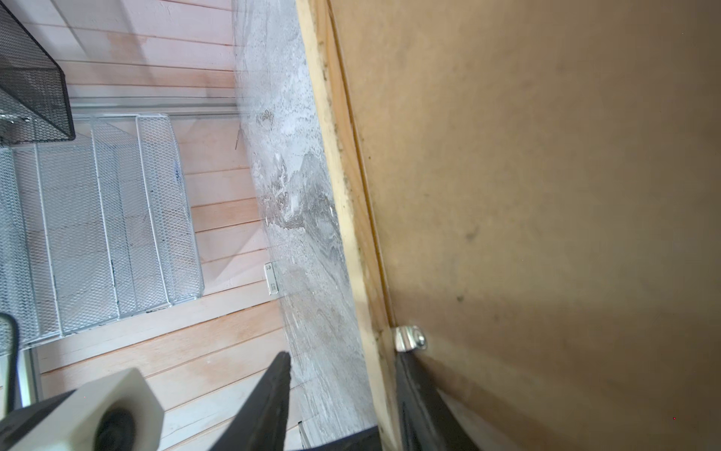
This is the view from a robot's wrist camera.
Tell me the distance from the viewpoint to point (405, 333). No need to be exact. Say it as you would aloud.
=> Ten centimetres.
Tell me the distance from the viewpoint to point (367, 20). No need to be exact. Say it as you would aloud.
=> Eight centimetres.
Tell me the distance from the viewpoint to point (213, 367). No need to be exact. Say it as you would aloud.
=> Fifty-five centimetres.
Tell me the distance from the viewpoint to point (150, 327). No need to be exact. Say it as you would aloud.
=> Fifty-two centimetres.
